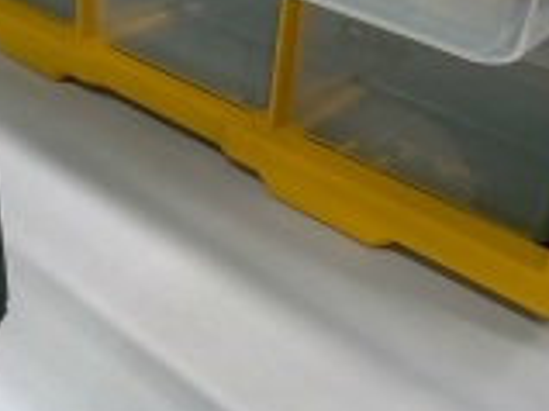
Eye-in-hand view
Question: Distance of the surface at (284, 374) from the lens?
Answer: approx. 9.1 inches

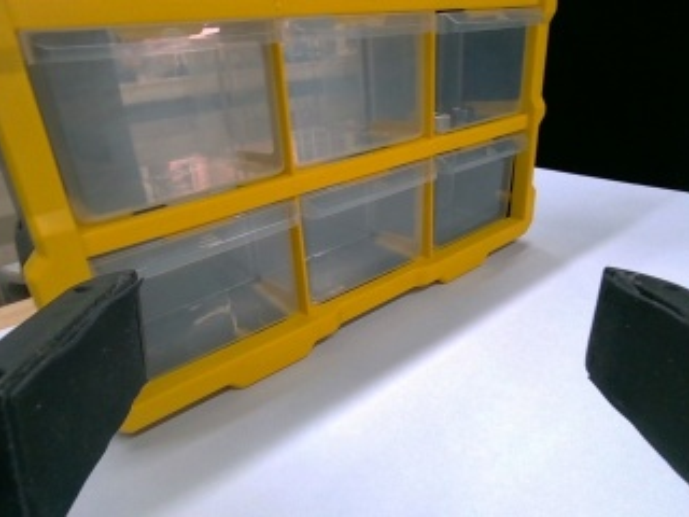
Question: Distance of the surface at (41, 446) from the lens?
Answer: approx. 2.4 inches

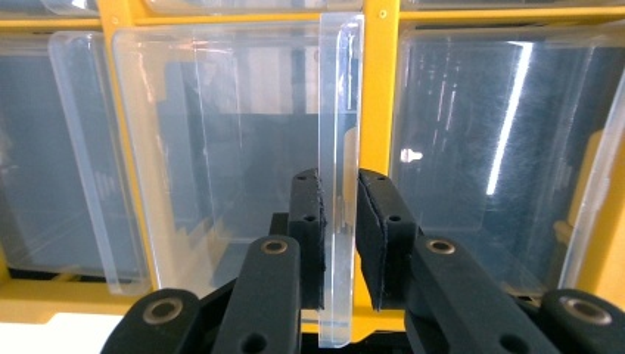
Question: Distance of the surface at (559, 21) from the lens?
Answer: approx. 4.4 inches

